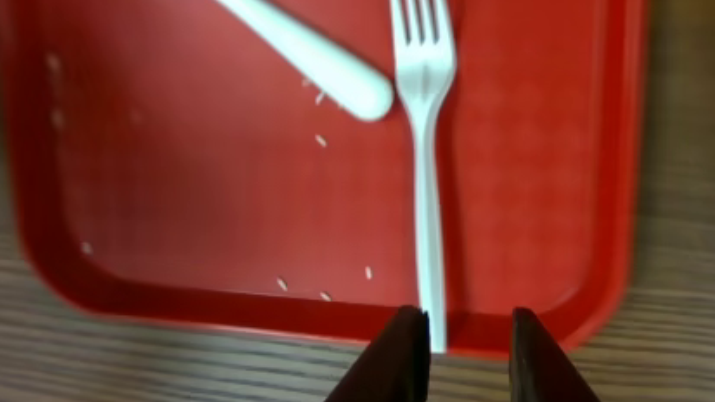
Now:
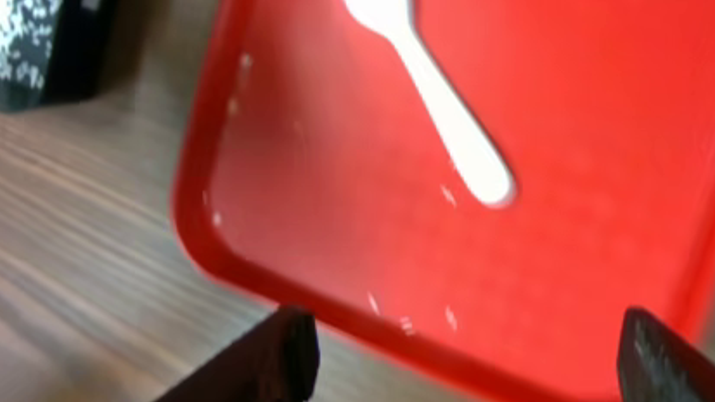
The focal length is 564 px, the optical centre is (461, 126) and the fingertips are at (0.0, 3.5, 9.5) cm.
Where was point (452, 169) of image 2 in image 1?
[320, 100]
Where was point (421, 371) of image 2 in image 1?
[356, 340]
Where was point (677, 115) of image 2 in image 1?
out of view
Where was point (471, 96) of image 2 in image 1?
[311, 16]
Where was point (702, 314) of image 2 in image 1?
[628, 181]
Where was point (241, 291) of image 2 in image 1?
[137, 320]
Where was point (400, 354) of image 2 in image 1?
[325, 330]
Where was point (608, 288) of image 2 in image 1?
[523, 184]
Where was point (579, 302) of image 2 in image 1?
[496, 209]
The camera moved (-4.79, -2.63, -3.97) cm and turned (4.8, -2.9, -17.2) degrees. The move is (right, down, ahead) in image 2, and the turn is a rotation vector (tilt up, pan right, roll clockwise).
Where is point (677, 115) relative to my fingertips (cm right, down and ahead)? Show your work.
Match in image 1: out of view, so can't triangulate
Depth ≈ 28.0 cm
Right of the camera = (x - centre x) * depth / focal length = (677 - 461) * 28.0 / 564 = 10.7 cm
Down from the camera = (y - centre y) * depth / focal length = (115 - 126) * 28.0 / 564 = -0.5 cm
From the fingertips = (right, down, depth) - fingertips = (10.7, -0.5, 28.0) - (0.0, 3.5, 9.5) = (10.7, -4.0, 18.5) cm
Would the fingertips close on that exact spot? no
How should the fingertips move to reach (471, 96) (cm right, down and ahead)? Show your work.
Match in image 1: (311, 16)
Lens distortion: small
Without the rotation = (311, 16) rotated by (-4.8, 2.9, 17.2) degrees = (374, 31)
Parallax in x = 374 - 471 = -97 px
Pixels from centre = 374 - 461 = -87 px
Depth = (focal length * move right - pixels from centre * move ahead) / parallax = (564 * (-4.79) - (-87) * (-3.97)) / (-97) = (-2701.56 - 345.39) / (-97) = -3046.95 / (-97) = 31.4 cm
Right of the camera = (x - centre x) * depth / focal length = (471 - 461) * 31.4 / 564 = 0.6 cm
Down from the camera = (y - centre y) * depth / focal length = (96 - 126) * 31.4 / 564 = -1.7 cm
From the fingertips = (right, down, depth) - fingertips = (0.6, -1.7, 31.4) - (0.0, 3.5, 9.5) = (0.6, -5.2, 21.9) cm
Would the fingertips close on that exact spot? no
